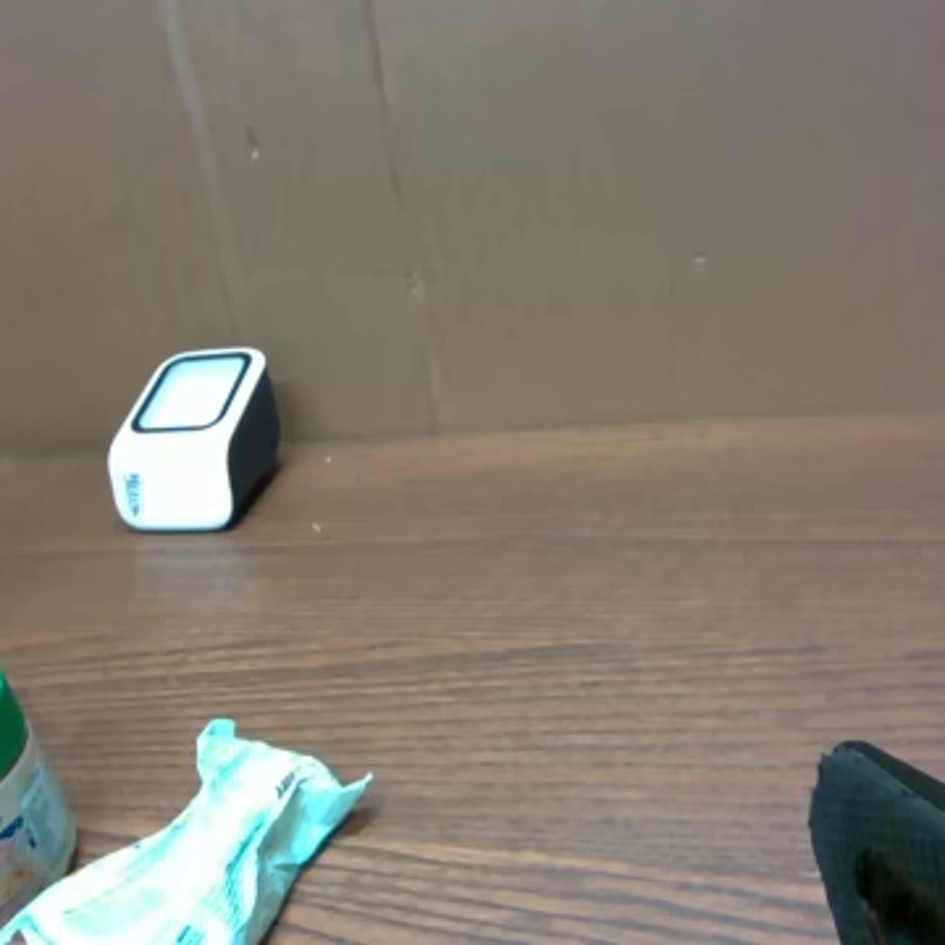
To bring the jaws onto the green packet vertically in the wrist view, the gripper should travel one hundred sixty-eight millimetres down.
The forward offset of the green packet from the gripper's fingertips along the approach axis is one hundred twenty-two millimetres.
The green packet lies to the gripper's left.
